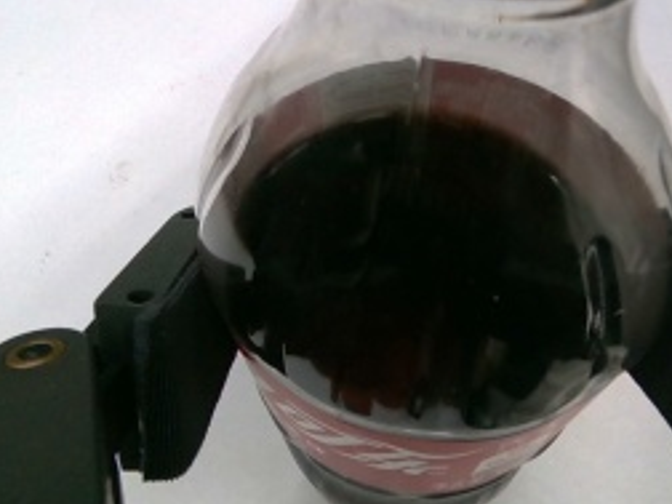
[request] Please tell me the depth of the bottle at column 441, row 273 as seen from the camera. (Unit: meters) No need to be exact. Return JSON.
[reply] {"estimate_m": 0.07}
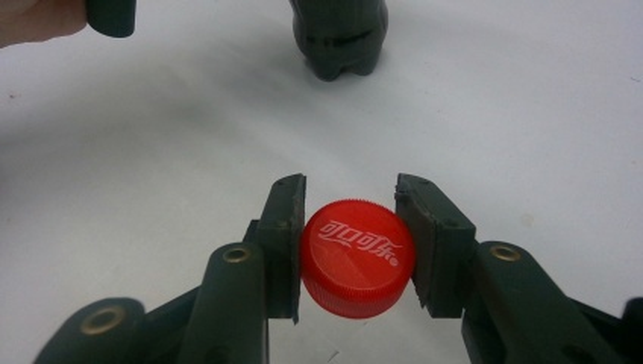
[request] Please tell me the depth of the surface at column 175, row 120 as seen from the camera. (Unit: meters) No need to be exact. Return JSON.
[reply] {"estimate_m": 0.23}
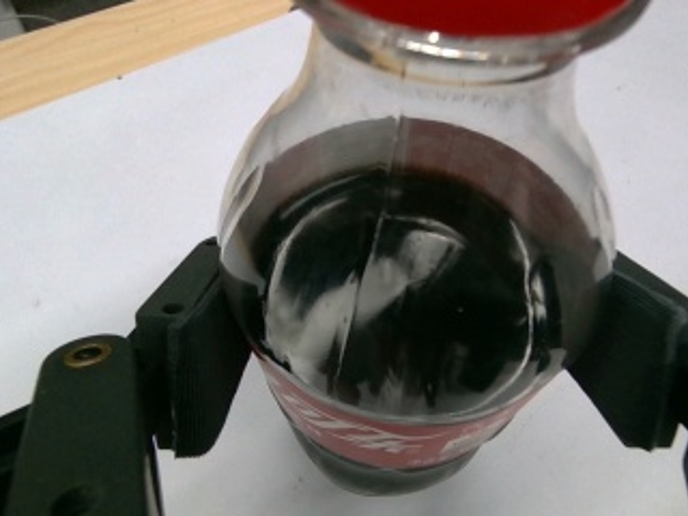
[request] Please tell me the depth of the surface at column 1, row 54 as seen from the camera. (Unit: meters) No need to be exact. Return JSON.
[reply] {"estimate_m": 0.30}
